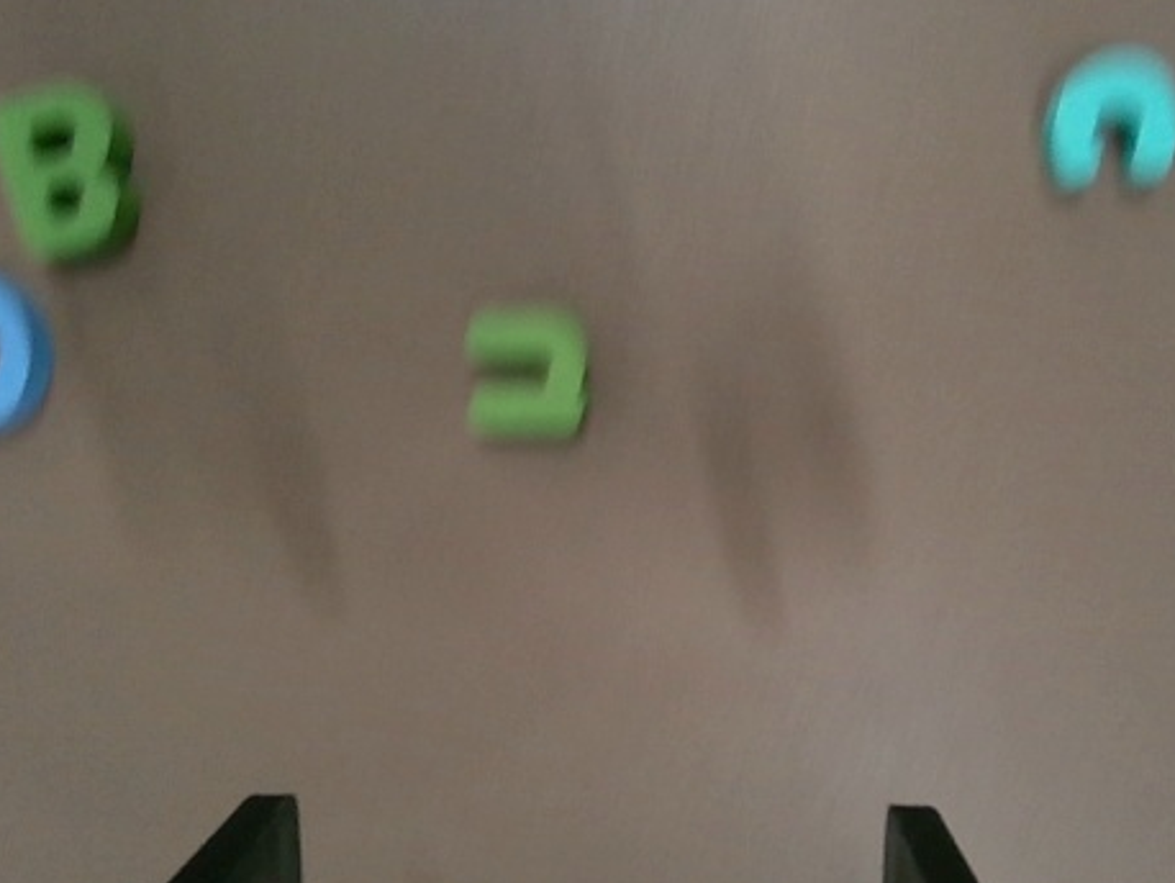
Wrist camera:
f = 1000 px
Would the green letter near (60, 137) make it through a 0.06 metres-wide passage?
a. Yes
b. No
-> a. Yes
